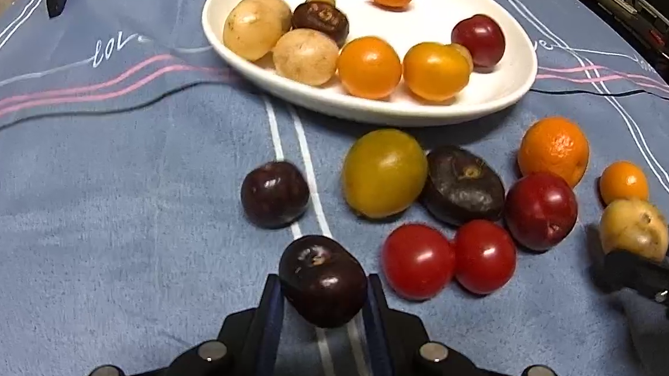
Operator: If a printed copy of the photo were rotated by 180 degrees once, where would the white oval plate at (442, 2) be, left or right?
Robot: Left
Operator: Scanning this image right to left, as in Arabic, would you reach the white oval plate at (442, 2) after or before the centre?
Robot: Before
